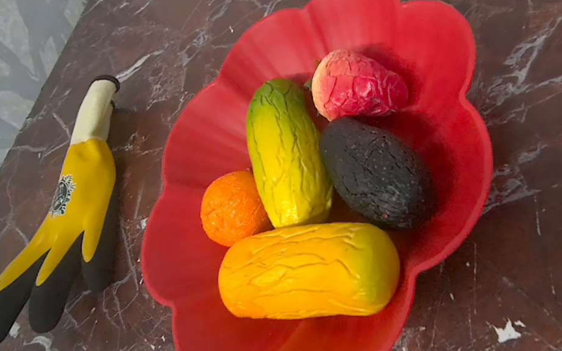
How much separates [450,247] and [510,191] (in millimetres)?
69

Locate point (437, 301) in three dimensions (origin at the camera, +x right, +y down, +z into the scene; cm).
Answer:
(8.8, 6.7, 22.5)

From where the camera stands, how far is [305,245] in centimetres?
23.5

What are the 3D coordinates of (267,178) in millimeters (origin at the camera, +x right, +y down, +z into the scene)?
(-6, 1, 275)

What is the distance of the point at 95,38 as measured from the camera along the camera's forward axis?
682mm

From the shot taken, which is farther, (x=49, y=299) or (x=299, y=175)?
(x=49, y=299)

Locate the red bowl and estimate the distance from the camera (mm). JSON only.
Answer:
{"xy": [381, 26], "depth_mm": 276}

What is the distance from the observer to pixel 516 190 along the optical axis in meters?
0.214

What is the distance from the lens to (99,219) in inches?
17.44

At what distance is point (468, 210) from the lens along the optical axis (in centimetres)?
18.3

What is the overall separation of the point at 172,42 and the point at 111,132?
0.119 metres

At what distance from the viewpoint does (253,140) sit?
296 mm

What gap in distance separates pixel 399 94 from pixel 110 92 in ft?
1.167

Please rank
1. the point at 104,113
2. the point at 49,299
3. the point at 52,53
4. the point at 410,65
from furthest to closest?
the point at 52,53, the point at 104,113, the point at 49,299, the point at 410,65

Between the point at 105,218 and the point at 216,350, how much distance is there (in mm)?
228

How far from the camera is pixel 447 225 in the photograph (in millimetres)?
201

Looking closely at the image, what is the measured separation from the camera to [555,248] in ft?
0.632
